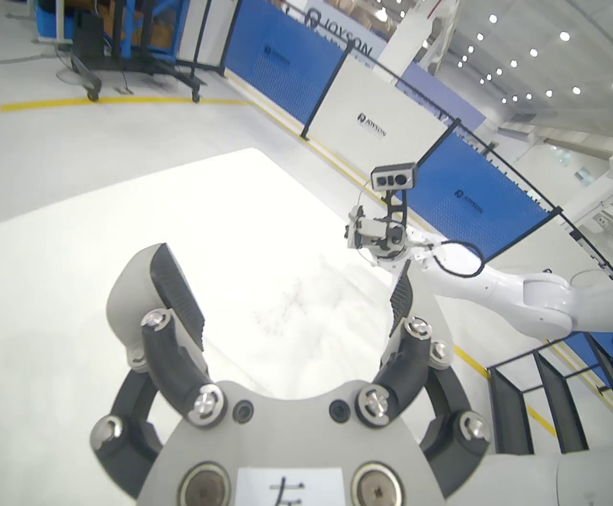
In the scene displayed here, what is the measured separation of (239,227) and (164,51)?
127.99 inches

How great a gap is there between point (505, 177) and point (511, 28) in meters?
4.086

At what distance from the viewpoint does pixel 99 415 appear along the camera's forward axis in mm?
215

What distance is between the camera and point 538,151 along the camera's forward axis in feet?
13.914

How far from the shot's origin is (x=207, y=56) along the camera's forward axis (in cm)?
283.2

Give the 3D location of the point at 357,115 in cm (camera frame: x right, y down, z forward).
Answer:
(72.5, -171.4, 278.2)

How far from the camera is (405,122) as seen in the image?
8.539 feet

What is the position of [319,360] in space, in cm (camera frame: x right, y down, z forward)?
(3.6, 18.1, 38.7)

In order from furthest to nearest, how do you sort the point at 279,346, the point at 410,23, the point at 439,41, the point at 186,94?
the point at 439,41 > the point at 410,23 > the point at 186,94 > the point at 279,346

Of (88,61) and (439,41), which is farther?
(439,41)

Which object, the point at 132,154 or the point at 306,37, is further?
the point at 306,37

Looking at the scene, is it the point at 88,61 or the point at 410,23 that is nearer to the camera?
the point at 88,61

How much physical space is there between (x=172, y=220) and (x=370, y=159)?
120.46 inches

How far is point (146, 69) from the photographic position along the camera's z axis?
6.395 feet

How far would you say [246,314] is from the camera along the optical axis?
0.366 meters

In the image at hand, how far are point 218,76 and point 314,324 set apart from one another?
3.885 m

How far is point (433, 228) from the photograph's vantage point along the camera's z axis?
300.3cm

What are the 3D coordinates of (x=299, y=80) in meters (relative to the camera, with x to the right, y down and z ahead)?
(0.015, -2.222, 2.856)

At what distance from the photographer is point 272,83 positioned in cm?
299.7

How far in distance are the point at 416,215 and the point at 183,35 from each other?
3.513 m

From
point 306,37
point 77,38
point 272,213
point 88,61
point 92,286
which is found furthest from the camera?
point 306,37

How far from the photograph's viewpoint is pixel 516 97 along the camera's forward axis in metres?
4.678

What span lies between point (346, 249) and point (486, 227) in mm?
3050
